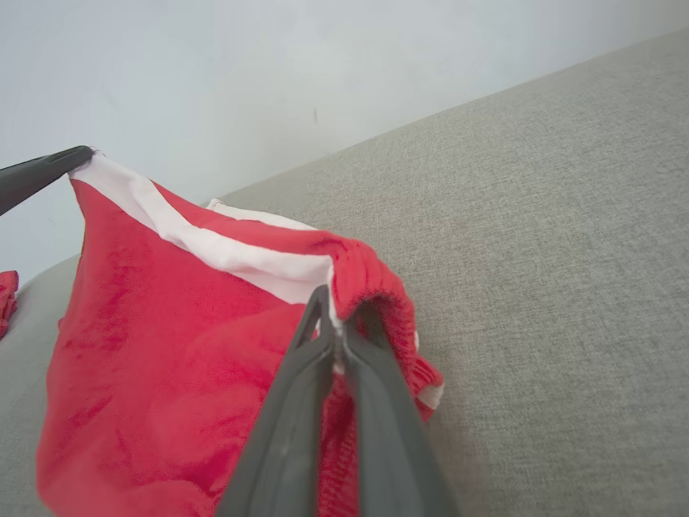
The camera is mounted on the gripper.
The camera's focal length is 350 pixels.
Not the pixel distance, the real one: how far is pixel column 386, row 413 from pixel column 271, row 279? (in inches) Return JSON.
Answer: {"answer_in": 5.2}
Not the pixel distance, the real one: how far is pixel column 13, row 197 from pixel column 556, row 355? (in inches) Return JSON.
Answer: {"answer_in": 13.3}
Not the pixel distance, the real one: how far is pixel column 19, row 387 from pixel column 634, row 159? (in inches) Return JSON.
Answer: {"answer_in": 17.6}
